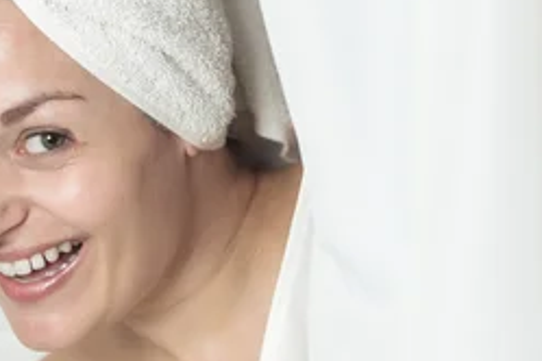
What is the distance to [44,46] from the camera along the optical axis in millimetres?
884

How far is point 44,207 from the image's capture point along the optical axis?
0.91 metres

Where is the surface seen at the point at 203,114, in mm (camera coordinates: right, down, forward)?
(-42, -41, 937)

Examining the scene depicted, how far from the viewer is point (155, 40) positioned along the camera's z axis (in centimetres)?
89

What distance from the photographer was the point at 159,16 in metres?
0.90

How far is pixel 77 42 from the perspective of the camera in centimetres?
87

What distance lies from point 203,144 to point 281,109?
0.20ft

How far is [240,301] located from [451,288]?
65 cm

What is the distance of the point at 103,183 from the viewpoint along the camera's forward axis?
0.92 m

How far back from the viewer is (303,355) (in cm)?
54

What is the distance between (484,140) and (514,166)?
0.04ft

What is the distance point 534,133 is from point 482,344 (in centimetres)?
6

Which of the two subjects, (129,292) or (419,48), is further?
(129,292)

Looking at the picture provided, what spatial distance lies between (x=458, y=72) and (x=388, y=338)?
0.09 m

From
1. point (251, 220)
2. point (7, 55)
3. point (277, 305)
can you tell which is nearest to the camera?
point (277, 305)

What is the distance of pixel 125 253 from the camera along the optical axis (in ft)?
3.10

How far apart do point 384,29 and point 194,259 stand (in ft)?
1.98

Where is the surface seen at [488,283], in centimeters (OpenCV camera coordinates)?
(6, 3, 41)

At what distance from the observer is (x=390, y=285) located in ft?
1.51

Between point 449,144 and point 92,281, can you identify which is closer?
point 449,144

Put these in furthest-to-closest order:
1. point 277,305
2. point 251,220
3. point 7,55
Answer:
point 251,220 > point 7,55 > point 277,305

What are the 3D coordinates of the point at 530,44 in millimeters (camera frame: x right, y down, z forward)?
(69, -36, 409)

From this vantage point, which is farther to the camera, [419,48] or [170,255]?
[170,255]
